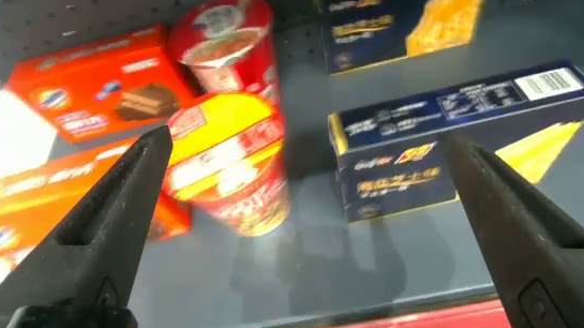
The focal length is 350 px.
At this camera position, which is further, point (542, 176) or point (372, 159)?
point (542, 176)

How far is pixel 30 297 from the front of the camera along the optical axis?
6.3 cm

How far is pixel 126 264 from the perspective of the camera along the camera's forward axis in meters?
0.086

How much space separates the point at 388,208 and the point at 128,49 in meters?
0.292

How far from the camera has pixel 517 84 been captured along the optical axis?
23.2cm

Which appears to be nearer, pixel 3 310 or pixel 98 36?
pixel 3 310

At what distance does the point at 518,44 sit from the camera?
39.5cm

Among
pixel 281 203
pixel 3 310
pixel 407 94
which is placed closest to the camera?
pixel 3 310

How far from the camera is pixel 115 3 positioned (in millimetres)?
345

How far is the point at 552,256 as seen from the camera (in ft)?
0.253

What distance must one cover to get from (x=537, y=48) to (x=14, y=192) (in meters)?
0.515

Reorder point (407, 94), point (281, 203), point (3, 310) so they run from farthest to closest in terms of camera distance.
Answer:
point (407, 94) → point (281, 203) → point (3, 310)

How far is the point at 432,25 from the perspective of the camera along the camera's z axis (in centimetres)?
37.6

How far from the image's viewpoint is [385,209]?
0.969 ft

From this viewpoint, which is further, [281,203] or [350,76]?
[350,76]

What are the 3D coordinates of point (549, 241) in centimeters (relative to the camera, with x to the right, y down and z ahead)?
(5.7, 1.7, 8.0)

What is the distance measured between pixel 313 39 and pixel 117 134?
0.267 m

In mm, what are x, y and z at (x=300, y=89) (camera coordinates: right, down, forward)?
(10, -87, 415)

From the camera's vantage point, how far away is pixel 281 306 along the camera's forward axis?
0.934 ft

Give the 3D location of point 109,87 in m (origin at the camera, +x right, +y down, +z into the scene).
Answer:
(-0.197, -0.083, 0.372)

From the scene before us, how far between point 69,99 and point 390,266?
372 mm

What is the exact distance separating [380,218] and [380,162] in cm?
8.8
